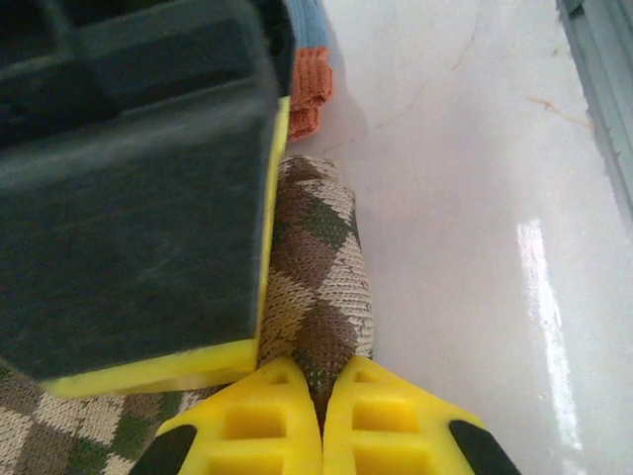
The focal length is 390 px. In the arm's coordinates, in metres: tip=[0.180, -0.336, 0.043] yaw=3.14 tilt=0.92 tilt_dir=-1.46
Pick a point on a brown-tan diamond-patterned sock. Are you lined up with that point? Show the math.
Brown-tan diamond-patterned sock: at (317, 319)
Going straight down, the gripper lands at: (337, 391)
Offset right in the image: about -0.001 m
Offset up in the image: about 0.015 m
Image right, in the arm's axes = (cos(yaw), sin(yaw)) = (cos(3.14), sin(3.14)) = (-1.000, 0.002)
Image up, in the arm's axes = (-sin(yaw), cos(yaw)) = (-0.002, -1.000)
Move = offset right * image right + offset up * image up = -0.001 * (-1.000, 0.002) + 0.015 * (-0.002, -1.000) = (0.001, -0.015) m
New position = tip + move = (0.180, -0.336) + (0.001, -0.015) = (0.181, -0.351) m
Distance to move = sqrt(0.001^2 + (-0.015)^2) = 0.015 m
Lined up (within 0.02 m)? 0.015 < 0.02, so yes
